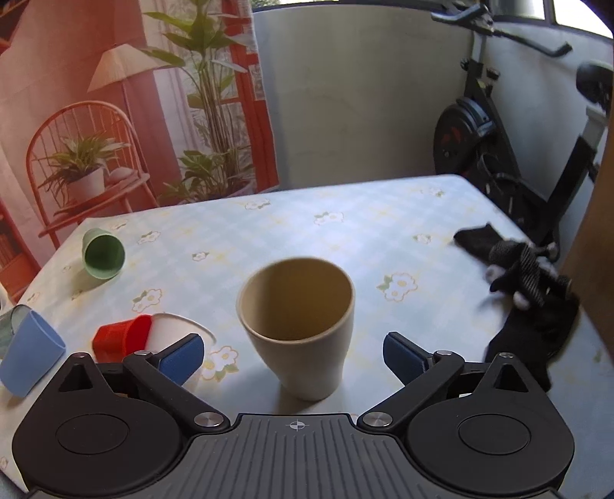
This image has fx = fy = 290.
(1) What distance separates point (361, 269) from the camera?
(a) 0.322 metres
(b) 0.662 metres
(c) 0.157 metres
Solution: a
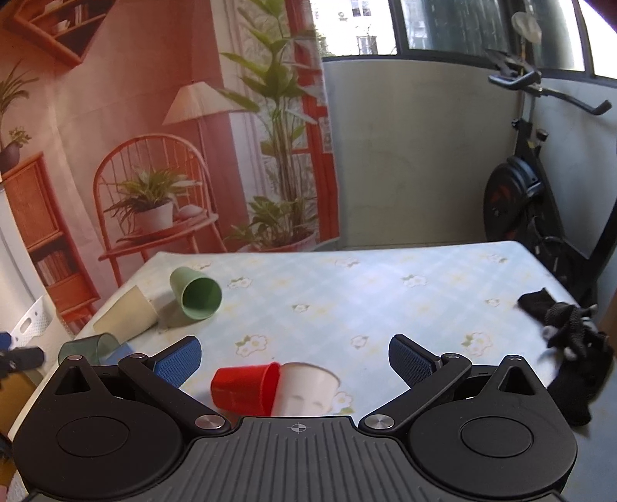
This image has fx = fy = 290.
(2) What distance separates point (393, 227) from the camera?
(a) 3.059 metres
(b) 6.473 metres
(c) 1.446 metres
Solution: c
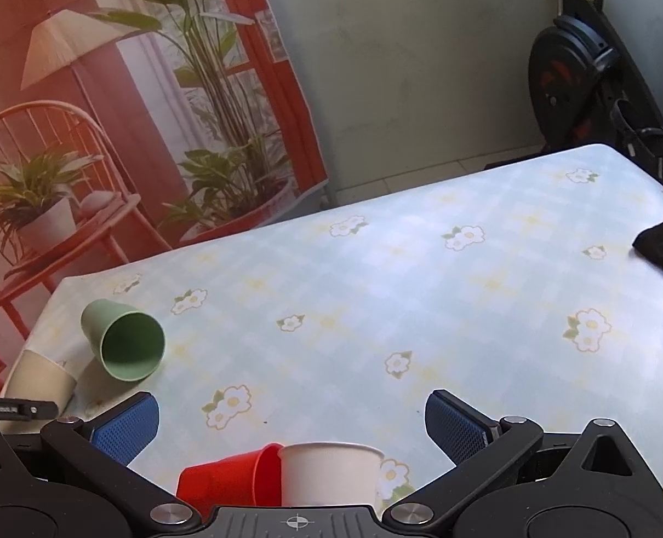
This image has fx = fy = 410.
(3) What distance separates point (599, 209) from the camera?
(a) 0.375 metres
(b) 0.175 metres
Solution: a
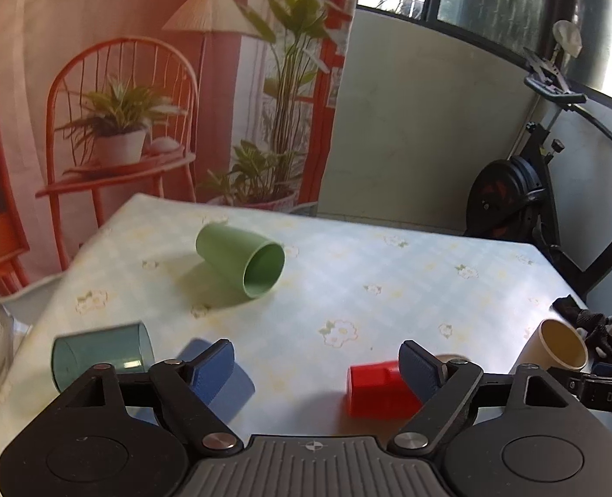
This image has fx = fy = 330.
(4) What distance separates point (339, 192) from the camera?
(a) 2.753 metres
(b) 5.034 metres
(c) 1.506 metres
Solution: c
